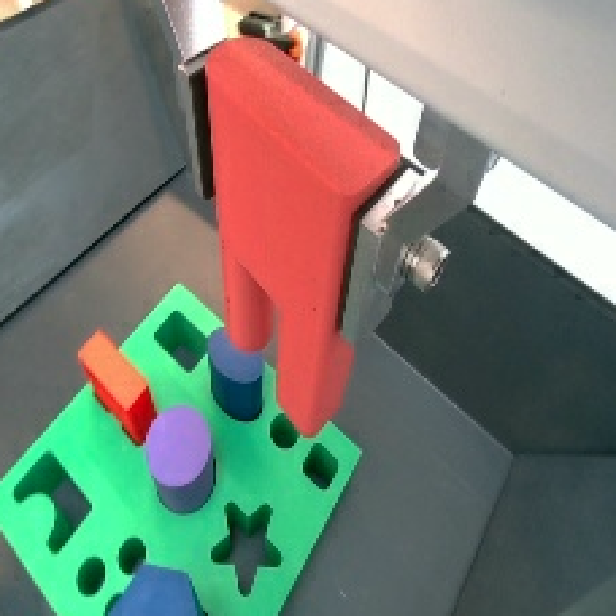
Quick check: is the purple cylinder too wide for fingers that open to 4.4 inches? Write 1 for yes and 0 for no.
0

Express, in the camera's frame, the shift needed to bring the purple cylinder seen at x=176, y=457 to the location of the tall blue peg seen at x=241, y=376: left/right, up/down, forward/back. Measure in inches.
Right by 1.9 inches, up by 1.7 inches and forward by 1.3 inches.

